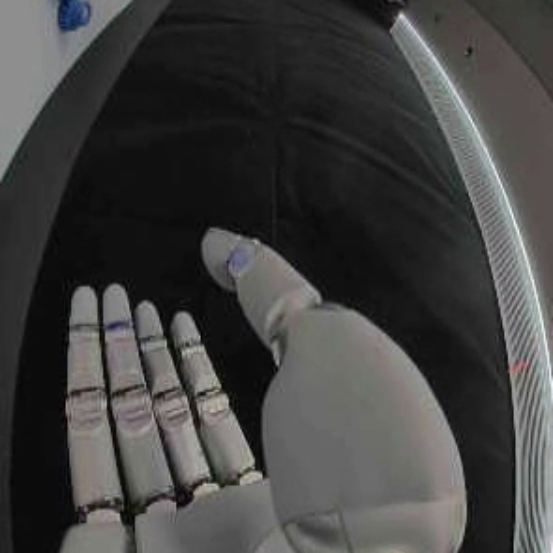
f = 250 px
Q: At what distance from the camera does the surface at (448, 237) appear in cm?
A: I'd say 103.6 cm.
Q: Compare the surface at (424, 169) with the surface at (327, 287): which one is closer to the camera?
A: The surface at (327, 287), by the look of it.
Q: If I'm looking through this camera, how far away is the surface at (456, 188) in cm?
A: Roughly 130.0 cm.
Q: quick check: the surface at (426, 291) or the surface at (147, 120) closer to cam?
A: It's the surface at (147, 120).
